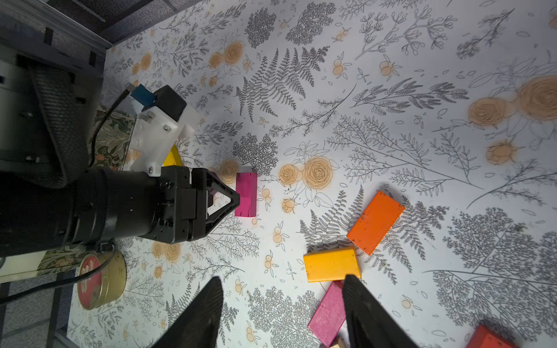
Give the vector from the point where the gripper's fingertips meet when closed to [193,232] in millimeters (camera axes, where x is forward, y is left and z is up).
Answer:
(94, 85, -1)

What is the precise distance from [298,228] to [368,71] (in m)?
0.20

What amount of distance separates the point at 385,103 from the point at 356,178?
89 mm

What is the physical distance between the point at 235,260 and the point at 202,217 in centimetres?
12.5

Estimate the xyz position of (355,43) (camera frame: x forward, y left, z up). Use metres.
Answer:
(0.252, -0.096, 0.159)

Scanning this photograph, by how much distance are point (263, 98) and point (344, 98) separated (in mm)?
123

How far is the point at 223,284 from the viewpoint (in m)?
0.30

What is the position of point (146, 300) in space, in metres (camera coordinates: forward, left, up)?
(0.367, 0.254, -0.220)

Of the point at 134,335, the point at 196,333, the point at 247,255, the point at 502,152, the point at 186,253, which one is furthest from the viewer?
the point at 134,335

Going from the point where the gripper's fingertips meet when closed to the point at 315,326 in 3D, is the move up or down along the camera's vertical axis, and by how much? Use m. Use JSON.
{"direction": "down", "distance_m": 0.108}

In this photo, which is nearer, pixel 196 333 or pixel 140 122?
pixel 196 333

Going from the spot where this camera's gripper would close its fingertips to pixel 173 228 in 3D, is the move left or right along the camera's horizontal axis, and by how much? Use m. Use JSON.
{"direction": "left", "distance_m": 0.097}

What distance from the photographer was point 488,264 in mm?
178

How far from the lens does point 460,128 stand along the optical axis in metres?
0.20

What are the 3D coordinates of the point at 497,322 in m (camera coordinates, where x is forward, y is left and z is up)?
(0.171, -0.191, -0.121)

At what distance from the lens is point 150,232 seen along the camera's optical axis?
19.0cm

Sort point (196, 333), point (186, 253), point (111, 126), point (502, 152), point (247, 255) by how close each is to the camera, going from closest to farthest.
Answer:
point (196, 333) → point (502, 152) → point (247, 255) → point (186, 253) → point (111, 126)

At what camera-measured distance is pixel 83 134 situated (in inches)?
5.07

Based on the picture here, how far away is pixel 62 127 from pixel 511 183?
348mm

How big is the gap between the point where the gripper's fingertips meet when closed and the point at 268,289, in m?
0.20

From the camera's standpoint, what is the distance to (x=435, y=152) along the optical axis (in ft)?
0.67

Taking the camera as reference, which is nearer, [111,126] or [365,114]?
[365,114]

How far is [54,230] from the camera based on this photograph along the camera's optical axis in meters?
0.13

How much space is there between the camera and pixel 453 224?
0.19 meters

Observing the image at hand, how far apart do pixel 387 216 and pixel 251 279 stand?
0.644ft

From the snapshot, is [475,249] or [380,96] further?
[380,96]

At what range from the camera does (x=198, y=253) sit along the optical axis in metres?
0.33
